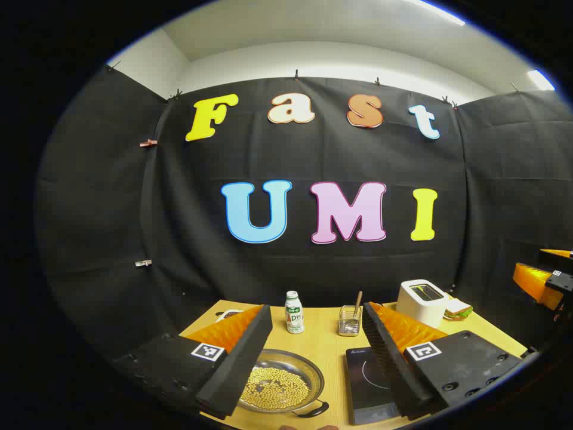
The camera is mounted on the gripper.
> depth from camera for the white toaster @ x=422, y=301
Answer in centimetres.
42 centimetres
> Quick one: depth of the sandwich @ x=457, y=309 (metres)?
0.39 metres
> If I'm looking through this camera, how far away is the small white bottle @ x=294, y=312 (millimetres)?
559 millimetres
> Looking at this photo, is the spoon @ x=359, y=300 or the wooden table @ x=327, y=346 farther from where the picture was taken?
the spoon
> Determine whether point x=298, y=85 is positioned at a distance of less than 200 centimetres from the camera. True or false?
true
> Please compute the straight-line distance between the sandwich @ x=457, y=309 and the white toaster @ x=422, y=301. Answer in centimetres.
21 centimetres
